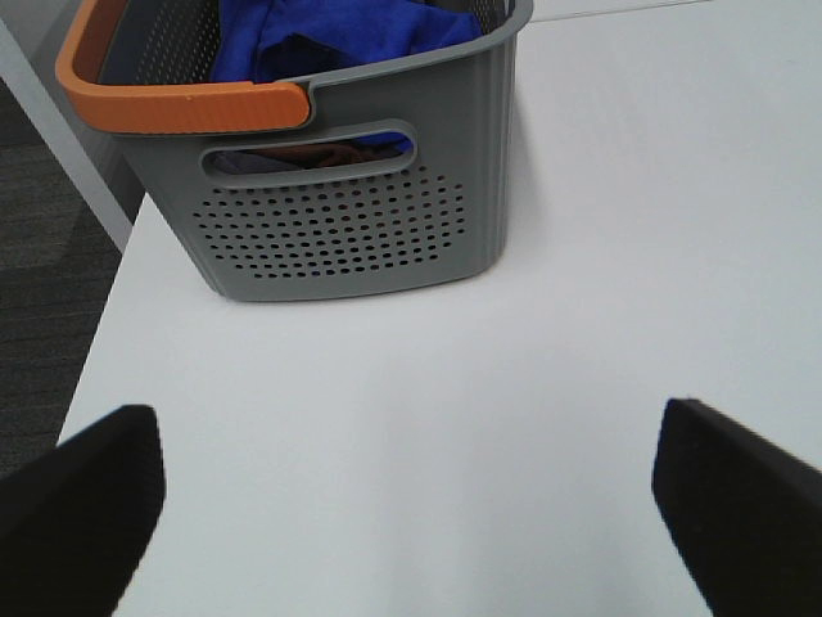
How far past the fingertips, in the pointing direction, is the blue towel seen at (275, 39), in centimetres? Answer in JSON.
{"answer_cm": 38.8}
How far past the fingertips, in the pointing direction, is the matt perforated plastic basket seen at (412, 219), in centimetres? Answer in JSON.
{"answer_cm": 29.0}
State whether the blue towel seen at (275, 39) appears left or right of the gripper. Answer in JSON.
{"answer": "left"}
